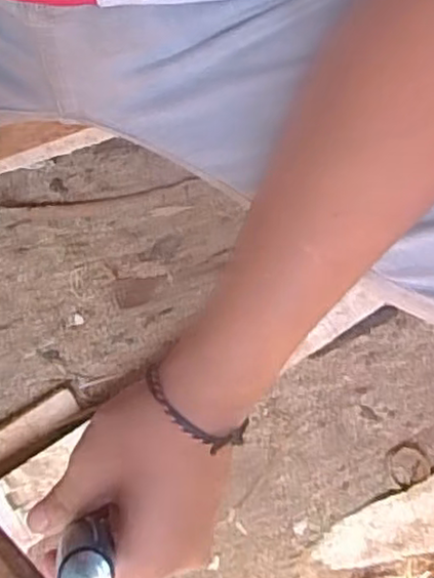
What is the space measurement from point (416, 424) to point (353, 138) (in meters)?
0.38

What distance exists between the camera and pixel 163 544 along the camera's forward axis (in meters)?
0.32

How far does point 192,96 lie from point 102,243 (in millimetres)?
272

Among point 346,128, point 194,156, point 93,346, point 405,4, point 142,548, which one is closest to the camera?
point 405,4

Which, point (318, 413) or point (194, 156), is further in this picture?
point (318, 413)

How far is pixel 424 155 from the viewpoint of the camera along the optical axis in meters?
0.25

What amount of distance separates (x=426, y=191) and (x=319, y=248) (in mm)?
45

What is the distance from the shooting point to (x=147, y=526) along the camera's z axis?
0.31m

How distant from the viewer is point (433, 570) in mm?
568

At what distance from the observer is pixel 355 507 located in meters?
0.57

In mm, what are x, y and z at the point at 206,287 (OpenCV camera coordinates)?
(-9, -4, 580)

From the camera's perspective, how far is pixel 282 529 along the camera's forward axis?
0.56 meters

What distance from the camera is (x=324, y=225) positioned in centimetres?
26.7

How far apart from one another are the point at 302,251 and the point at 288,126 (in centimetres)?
5.5

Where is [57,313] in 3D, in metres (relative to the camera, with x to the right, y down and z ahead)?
(-0.132, 0.018, 0.572)

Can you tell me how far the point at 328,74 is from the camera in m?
0.26

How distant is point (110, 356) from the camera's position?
0.57 m

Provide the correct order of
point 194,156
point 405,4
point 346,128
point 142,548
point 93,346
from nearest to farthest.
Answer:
1. point 405,4
2. point 346,128
3. point 142,548
4. point 194,156
5. point 93,346

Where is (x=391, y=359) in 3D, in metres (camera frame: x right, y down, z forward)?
(0.140, 0.053, 0.589)

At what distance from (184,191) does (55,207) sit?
0.11m

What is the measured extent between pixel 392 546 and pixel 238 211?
11.10 inches

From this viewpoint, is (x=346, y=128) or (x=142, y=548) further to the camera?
(x=142, y=548)

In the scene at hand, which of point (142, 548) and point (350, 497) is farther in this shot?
point (350, 497)
